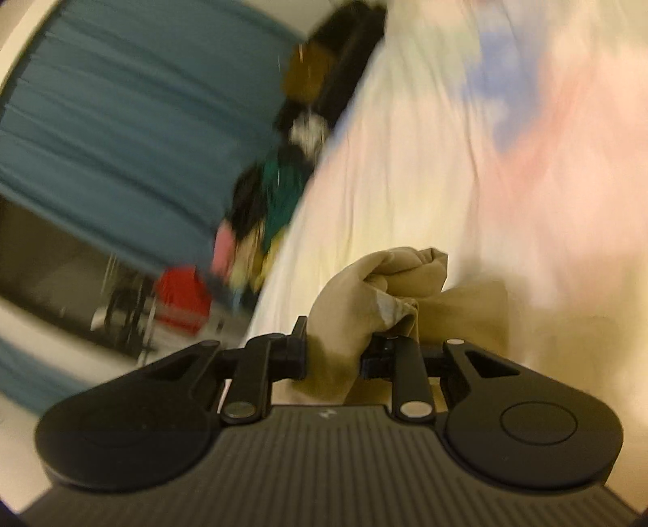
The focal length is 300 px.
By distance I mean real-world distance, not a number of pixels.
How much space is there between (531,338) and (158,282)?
1341 millimetres

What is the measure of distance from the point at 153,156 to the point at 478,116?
1507 mm

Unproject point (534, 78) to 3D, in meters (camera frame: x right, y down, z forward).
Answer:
(0.263, -0.227, 0.271)

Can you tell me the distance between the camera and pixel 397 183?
444 mm

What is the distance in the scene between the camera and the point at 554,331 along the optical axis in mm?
204

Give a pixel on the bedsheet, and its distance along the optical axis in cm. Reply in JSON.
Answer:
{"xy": [506, 162], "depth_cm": 30.1}

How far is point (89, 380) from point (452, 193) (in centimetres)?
230.4

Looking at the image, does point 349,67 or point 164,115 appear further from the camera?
point 164,115

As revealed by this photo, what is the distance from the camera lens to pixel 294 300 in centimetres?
55.0

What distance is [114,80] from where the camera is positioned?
1.093 meters

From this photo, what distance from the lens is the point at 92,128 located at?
110.2cm

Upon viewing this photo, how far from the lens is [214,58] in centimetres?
132.5

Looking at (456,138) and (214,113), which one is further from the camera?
(214,113)

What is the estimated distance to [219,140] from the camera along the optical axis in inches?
56.81

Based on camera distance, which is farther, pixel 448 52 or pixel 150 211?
pixel 150 211

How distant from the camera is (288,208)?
117.8cm

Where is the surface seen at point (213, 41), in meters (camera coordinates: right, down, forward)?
(-0.669, -1.211, 1.291)

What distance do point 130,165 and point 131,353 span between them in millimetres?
1222
